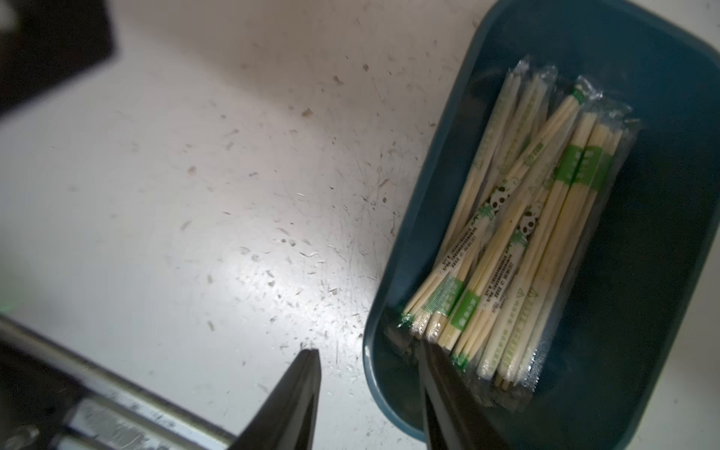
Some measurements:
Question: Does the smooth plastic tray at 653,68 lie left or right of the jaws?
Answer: right

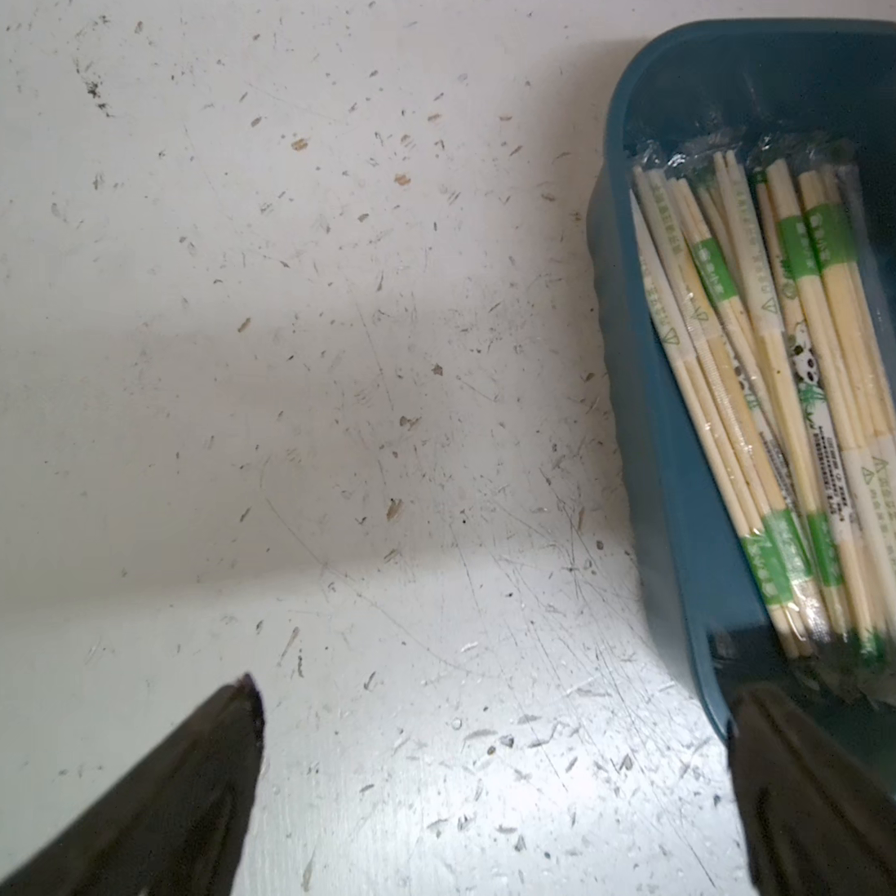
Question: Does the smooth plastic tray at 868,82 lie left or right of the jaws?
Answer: right

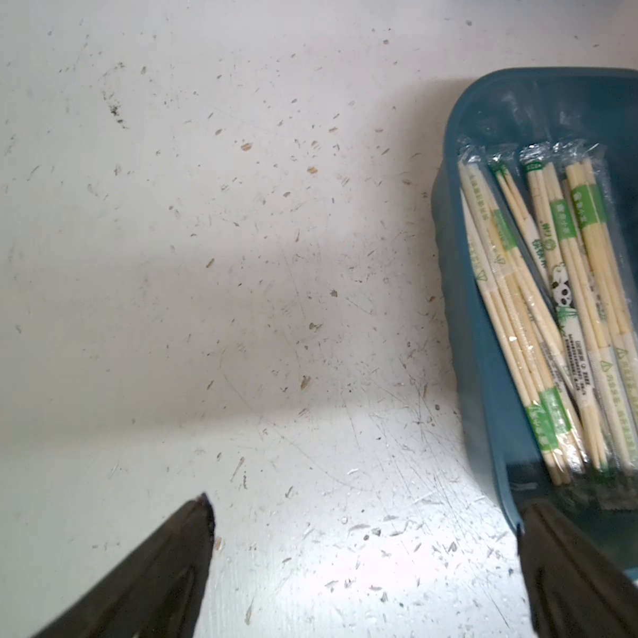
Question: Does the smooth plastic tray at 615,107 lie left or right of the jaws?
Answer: right

